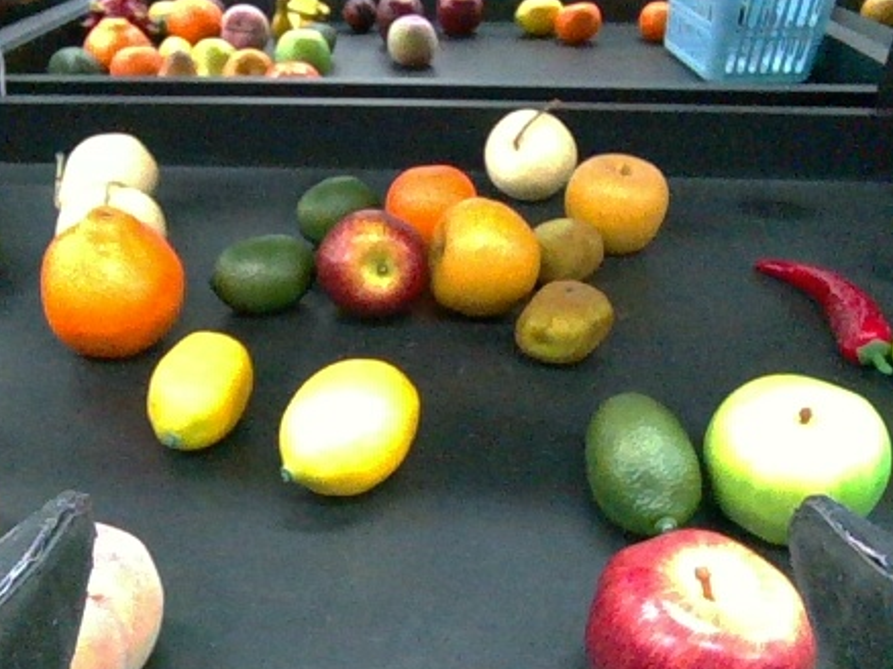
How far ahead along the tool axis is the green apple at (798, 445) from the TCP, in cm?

24.0 cm.

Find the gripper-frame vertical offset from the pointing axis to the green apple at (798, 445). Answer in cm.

Down by 17.1 cm.

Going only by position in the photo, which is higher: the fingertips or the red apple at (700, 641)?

The fingertips.

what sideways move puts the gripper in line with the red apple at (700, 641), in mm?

Right by 108 mm.

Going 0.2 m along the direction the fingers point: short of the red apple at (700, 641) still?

No.

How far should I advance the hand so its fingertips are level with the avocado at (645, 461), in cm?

25.0 cm.

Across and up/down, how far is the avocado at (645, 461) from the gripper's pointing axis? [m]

Right by 0.131 m, down by 0.188 m.

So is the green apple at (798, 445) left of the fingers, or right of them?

Right.

